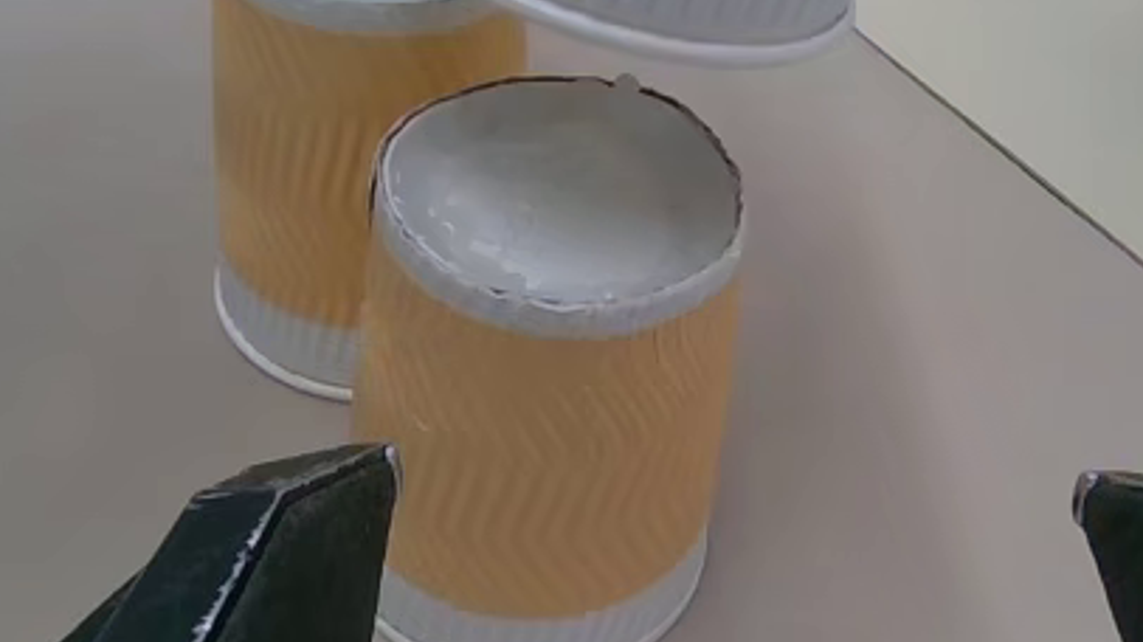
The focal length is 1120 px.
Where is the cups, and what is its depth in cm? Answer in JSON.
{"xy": [550, 418], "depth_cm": 15.8}
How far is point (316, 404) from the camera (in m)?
0.230
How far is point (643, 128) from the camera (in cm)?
17.7
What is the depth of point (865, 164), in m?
0.327
